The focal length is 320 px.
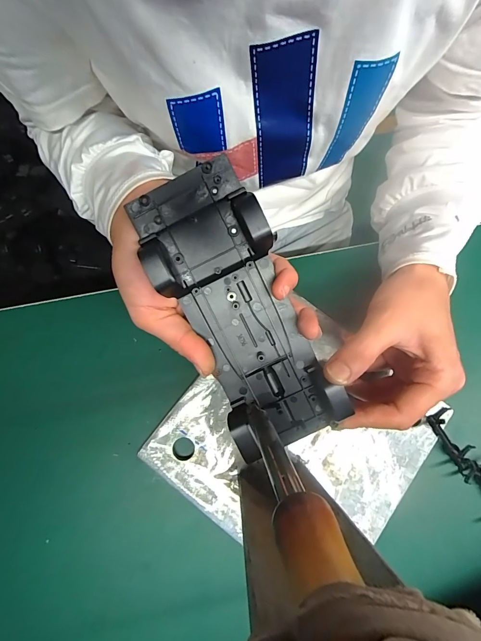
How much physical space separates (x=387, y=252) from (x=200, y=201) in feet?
0.60

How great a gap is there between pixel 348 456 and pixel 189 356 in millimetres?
167

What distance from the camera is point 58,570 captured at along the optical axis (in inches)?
10.02

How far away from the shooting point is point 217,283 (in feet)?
0.70

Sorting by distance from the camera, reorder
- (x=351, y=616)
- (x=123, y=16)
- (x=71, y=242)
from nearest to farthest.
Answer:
(x=351, y=616), (x=123, y=16), (x=71, y=242)

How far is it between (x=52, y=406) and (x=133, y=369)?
7.7 cm

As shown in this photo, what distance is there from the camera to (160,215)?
0.20 m

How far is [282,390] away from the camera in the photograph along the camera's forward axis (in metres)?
0.23

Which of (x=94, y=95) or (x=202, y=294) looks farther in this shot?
(x=94, y=95)

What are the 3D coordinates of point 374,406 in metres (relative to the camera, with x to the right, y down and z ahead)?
(0.093, 0.060, 0.222)

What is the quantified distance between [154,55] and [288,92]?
0.305ft

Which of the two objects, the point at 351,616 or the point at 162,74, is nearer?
the point at 351,616

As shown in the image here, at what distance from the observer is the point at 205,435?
269 mm

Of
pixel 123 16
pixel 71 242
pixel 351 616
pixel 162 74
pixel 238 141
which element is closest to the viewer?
pixel 351 616

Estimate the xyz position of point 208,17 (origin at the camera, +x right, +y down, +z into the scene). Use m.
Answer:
(-0.019, -0.180, 0.189)

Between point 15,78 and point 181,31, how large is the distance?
0.441 ft

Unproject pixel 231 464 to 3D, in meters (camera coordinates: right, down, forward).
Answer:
(-0.007, 0.120, 0.265)

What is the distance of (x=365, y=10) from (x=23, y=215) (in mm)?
862

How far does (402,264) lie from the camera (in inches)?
9.57

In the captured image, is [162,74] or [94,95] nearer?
[162,74]

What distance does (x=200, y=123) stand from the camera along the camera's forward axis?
237 millimetres

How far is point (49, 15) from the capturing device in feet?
0.63

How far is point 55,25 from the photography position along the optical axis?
199mm
